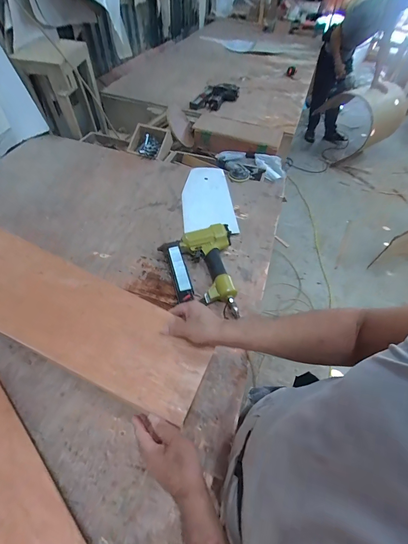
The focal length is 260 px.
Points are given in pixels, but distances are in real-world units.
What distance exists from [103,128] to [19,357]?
1209 mm

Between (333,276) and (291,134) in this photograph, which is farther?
(333,276)

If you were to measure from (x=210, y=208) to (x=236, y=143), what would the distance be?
57.2 cm

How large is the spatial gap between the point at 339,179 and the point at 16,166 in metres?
2.53

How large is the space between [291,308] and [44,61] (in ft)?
5.45

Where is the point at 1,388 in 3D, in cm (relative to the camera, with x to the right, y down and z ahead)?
(-45.5, 26.3, 58.7)

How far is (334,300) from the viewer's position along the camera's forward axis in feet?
5.60

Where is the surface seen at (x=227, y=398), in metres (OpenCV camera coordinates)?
(0.054, 0.295, 0.607)

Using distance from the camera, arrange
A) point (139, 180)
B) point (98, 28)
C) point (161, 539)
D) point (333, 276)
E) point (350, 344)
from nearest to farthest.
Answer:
point (350, 344), point (161, 539), point (139, 180), point (98, 28), point (333, 276)

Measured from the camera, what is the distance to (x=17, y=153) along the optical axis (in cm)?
109.8

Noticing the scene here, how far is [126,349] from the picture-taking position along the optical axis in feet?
1.60

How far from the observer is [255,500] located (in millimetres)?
282

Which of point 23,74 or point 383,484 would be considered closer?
point 383,484

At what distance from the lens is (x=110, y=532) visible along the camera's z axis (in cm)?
47.2

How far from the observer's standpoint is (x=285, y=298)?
1.62 meters

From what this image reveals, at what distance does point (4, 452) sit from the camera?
502 millimetres

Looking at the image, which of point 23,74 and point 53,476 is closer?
point 53,476

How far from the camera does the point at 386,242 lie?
1953mm

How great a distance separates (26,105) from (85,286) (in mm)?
1035

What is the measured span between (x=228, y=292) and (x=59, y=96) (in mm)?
1103

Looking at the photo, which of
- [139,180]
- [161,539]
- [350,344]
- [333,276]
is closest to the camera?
[350,344]

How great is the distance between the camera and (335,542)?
0.588ft

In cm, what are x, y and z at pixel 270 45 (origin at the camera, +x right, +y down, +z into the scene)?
(53.9, -182.4, 210.3)
